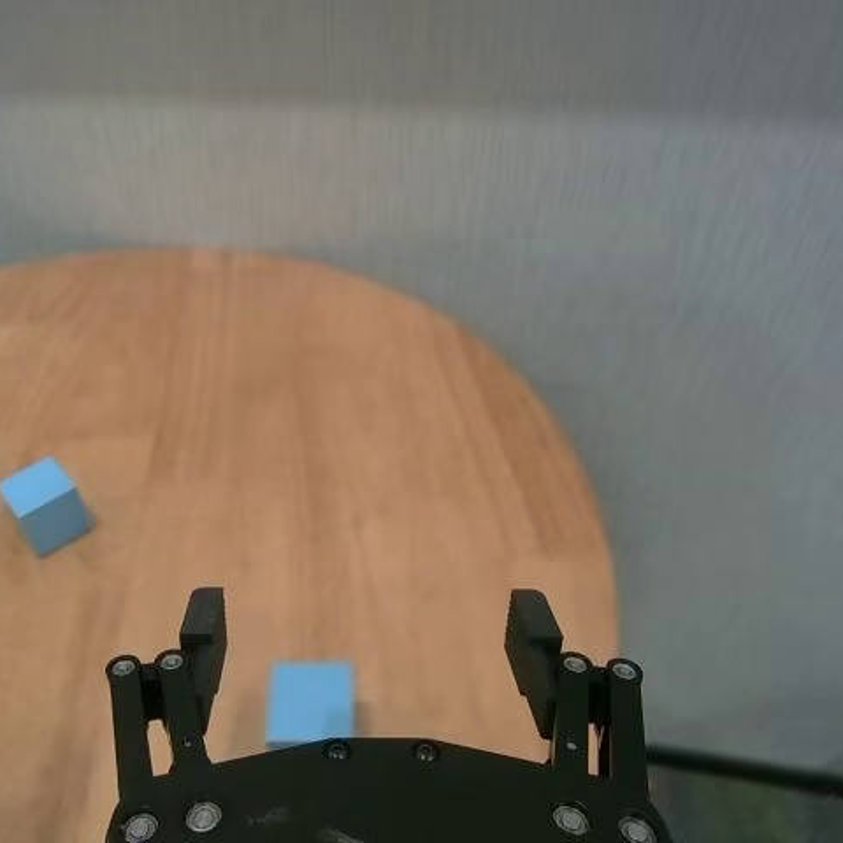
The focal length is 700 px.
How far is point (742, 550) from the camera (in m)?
0.694
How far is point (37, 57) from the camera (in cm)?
51.4
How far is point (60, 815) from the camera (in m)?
0.249
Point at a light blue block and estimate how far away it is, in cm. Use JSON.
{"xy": [43, 499], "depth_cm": 32.9}
